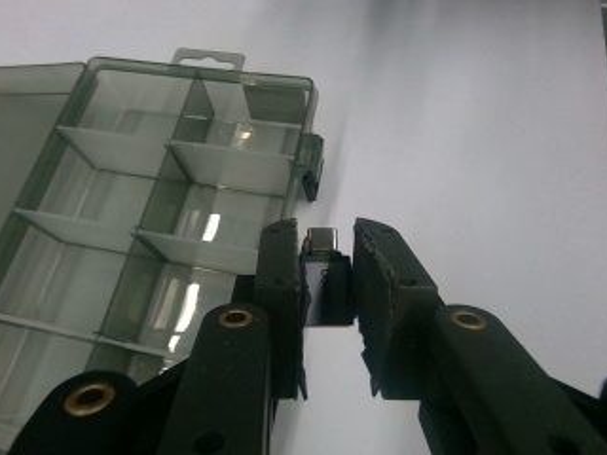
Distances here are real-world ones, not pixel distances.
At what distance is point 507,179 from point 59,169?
0.247 metres

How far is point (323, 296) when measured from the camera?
0.091m

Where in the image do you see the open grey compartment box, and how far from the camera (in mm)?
[107,228], 188 mm

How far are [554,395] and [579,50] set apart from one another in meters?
0.288

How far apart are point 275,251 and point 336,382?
5.15 inches

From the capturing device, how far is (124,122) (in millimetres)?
258

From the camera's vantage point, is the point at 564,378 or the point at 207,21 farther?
the point at 207,21

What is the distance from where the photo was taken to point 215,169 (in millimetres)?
217

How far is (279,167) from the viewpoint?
0.665 feet

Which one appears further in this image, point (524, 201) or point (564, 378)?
point (524, 201)

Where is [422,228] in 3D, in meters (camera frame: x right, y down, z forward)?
(0.063, 0.001, 0.223)

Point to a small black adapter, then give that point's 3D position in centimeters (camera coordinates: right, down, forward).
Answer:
(325, 277), at (0.5, 1.1, 9.0)

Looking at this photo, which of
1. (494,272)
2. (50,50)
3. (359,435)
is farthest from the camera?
(50,50)

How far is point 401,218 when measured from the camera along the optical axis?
0.226 meters

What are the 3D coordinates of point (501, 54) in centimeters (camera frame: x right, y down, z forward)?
(12.7, -11.1, 26.6)

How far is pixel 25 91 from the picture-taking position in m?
0.262

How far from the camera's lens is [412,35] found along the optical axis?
0.907ft

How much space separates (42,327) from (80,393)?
16.9cm

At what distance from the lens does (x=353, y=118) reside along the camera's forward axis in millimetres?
253
